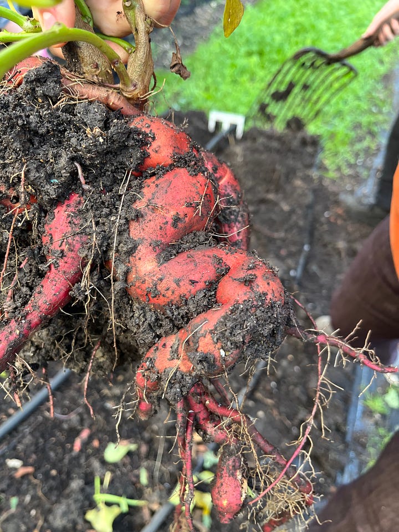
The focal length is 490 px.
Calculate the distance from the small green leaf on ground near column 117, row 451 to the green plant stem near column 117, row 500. Roughly 54 millimeters.
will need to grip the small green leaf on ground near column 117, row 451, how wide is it Maybe 21 millimeters.
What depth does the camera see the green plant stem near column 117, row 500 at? Looks like 552 millimeters.
